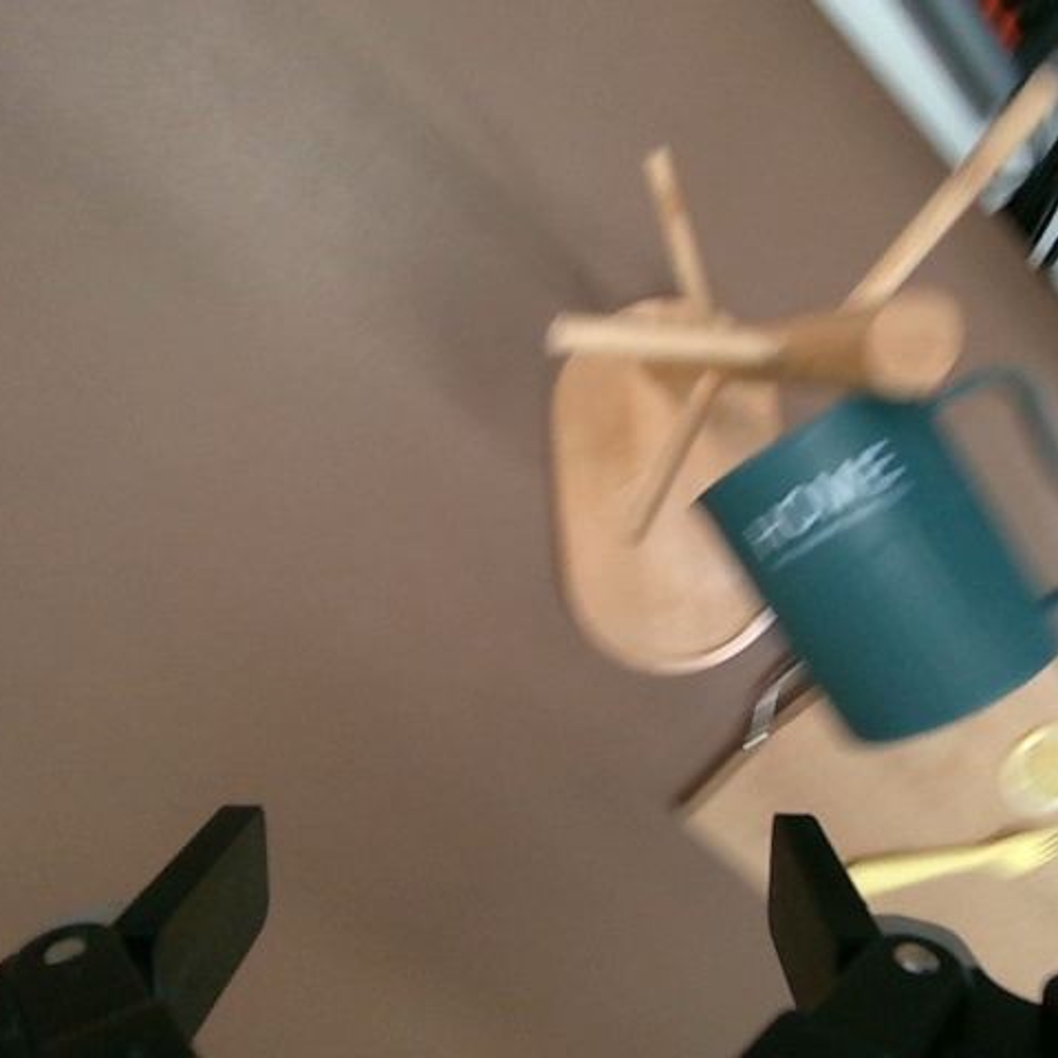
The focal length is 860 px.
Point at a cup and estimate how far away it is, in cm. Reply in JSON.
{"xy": [898, 578], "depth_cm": 24.5}
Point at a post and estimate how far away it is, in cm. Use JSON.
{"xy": [865, 344], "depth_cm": 22.4}
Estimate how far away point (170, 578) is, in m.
0.483
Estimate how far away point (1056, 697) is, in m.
0.555
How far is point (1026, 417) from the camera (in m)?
0.531
